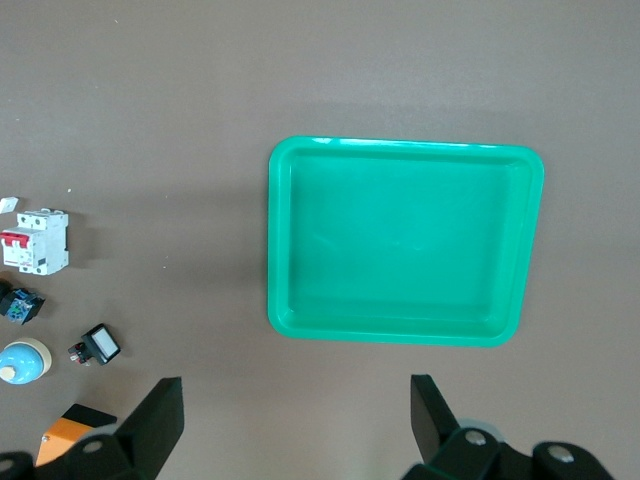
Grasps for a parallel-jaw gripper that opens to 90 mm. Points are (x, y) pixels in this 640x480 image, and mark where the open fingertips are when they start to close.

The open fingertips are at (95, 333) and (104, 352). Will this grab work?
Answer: No

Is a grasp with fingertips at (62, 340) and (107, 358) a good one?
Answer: No

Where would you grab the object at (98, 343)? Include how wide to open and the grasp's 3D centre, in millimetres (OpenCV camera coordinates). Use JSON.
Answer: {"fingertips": [[87, 321], [111, 364]], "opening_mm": 71, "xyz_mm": [-320, 146, 552]}

